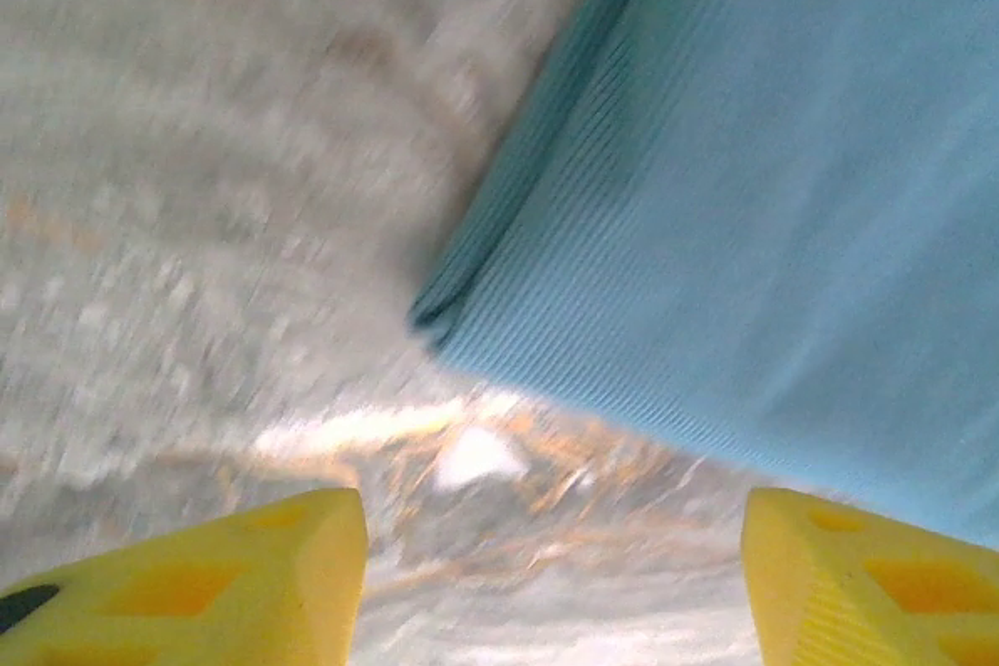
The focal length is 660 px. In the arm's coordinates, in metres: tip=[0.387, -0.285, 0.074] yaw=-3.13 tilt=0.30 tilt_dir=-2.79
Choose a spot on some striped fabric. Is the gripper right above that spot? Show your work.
Striped fabric: at (765, 235)
Going straight down, the gripper lands at: (499, 397)
Offset right in the picture ≈ 0.054 m
Offset up in the picture ≈ 0.027 m
Picture right, in the arm's axes = (cos(yaw), sin(yaw)) = (cos(-3.13), sin(-3.13)) = (-1.000, -0.012)
Picture up, in the arm's axes = (-sin(yaw), cos(yaw)) = (0.012, -1.000)
Move = offset right * picture right + offset up * picture up = 0.054 * (-1.000, -0.012) + 0.027 * (0.012, -1.000) = (-0.054, -0.028) m
New position = tip + move = (0.387, -0.285) + (-0.054, -0.028) = (0.333, -0.313) m
Length of the move = sqrt((-0.054)^2 + (-0.028)^2) = 0.061 m
Lined up (within 0.02 m)? 0.061 >= 0.02, so no
